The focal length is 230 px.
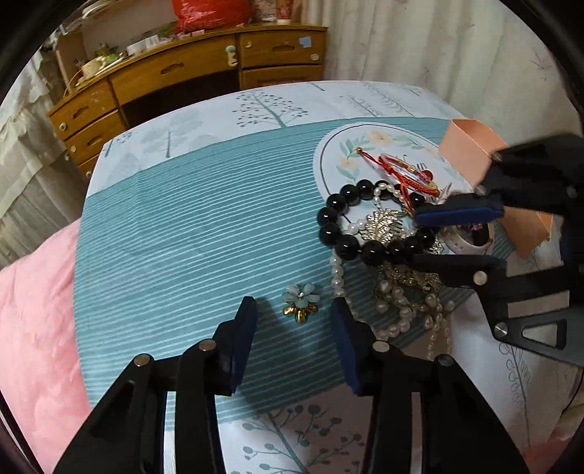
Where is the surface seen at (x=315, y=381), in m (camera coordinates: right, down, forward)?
(0.014, 0.074, 0.108)

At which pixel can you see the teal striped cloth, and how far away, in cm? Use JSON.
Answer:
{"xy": [190, 233], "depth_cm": 15.1}

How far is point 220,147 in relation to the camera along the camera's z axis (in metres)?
0.199

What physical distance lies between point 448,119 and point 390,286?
1.230 ft

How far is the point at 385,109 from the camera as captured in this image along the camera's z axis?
0.854 feet

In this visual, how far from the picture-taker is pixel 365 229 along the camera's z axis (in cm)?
14.7

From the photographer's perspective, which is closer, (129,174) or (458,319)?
(458,319)

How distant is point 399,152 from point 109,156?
354mm

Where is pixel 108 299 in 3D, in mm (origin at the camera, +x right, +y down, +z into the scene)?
(-135, 39, 123)

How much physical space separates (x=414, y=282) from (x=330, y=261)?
0.058 m

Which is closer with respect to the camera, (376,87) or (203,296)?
(203,296)

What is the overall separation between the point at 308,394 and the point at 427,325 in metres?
0.086

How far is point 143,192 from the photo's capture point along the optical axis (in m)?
0.171

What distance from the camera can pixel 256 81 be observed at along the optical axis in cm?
69.6

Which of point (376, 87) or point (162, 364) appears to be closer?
point (162, 364)

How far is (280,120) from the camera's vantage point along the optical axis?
22.5cm

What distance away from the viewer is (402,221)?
0.151 meters

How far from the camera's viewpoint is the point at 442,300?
0.426 feet
